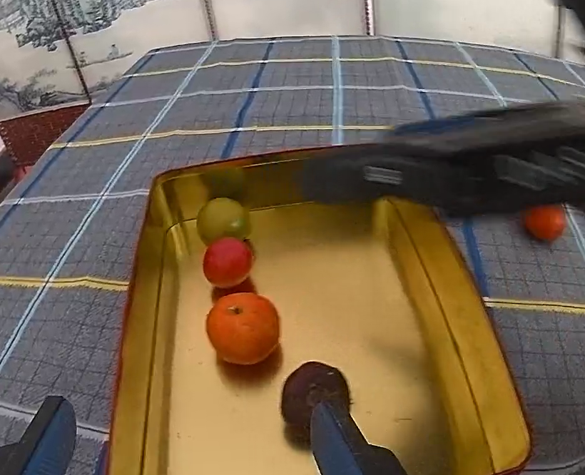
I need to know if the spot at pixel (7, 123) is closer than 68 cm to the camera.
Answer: No
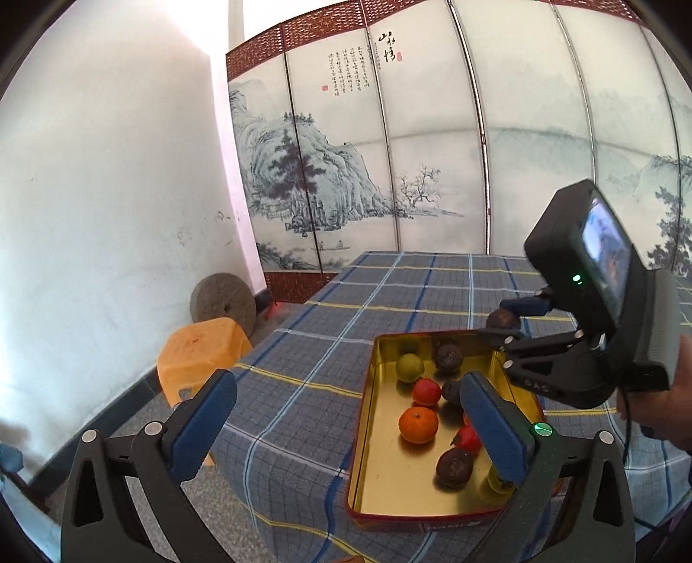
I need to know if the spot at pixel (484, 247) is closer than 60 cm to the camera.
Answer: No
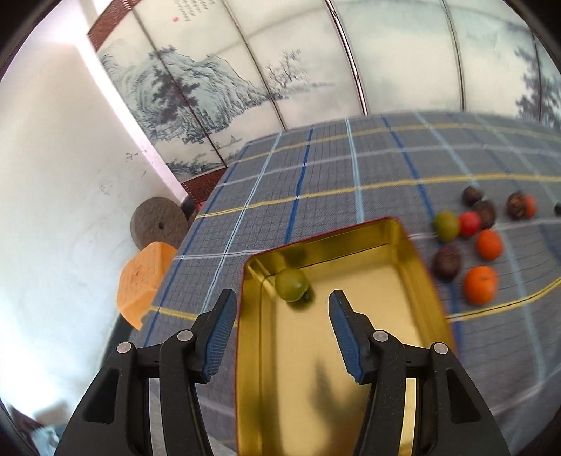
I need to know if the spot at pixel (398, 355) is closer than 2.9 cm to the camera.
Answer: No
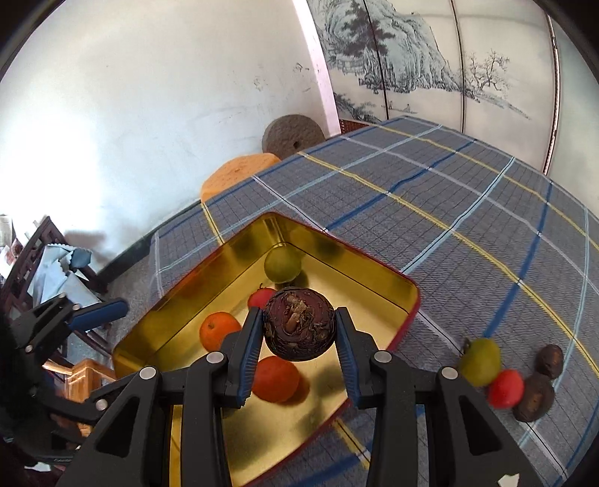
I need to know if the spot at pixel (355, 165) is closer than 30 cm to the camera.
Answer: No
